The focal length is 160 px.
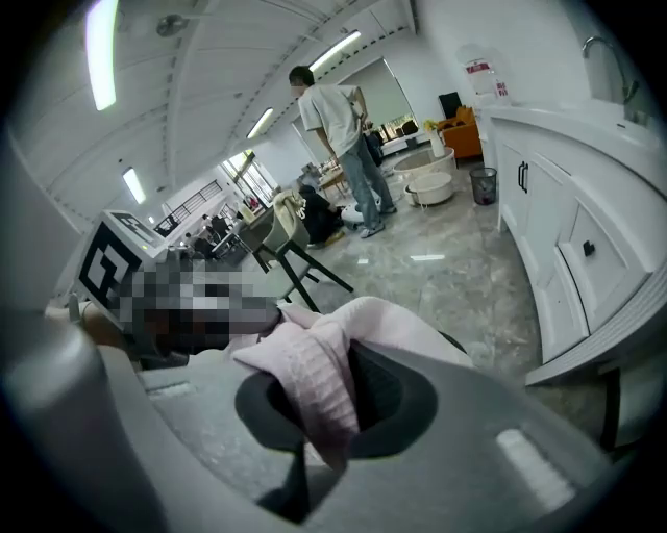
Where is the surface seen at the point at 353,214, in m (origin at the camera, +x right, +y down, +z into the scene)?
(0.216, -0.564, 1.823)

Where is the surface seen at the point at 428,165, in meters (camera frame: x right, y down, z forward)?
(0.775, -0.812, 1.081)

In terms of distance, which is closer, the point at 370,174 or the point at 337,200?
the point at 370,174

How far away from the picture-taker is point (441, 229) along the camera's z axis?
116.3 cm

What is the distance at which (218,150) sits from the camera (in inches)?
140.70

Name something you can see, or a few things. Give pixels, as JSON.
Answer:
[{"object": "ribbed hem", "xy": [312, 396]}]

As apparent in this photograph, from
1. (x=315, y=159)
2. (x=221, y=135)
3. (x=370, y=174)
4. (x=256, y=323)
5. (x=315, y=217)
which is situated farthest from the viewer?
(x=315, y=159)

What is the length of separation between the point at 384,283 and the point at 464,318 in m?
0.568

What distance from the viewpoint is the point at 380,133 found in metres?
4.047

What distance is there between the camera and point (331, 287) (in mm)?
1400

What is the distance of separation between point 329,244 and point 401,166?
1227 millimetres

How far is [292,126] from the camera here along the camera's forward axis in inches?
170.67

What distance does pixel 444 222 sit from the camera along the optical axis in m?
1.197

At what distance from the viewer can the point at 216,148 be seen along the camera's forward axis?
3351mm

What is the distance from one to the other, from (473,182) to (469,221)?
38.1 cm

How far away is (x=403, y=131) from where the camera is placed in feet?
12.068

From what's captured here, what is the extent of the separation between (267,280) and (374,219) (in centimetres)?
116.6
